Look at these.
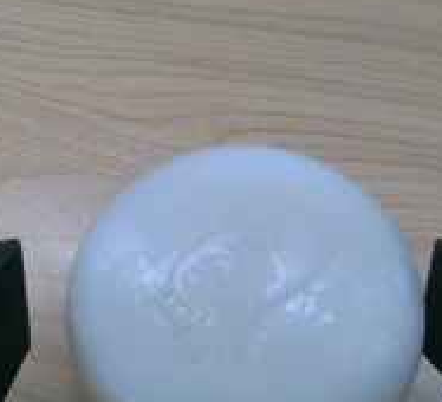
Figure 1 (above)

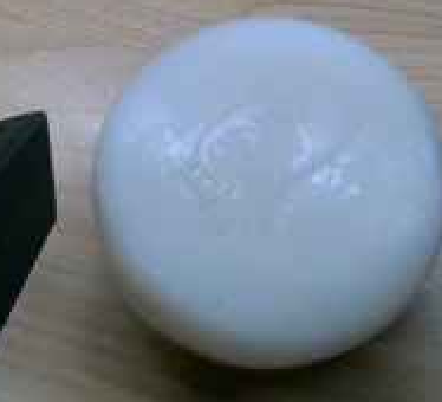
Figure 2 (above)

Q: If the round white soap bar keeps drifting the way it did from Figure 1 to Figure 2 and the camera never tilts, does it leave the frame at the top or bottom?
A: Top.
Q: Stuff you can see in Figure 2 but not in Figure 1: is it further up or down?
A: Down.
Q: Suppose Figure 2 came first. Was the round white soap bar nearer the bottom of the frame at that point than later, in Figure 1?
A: No.
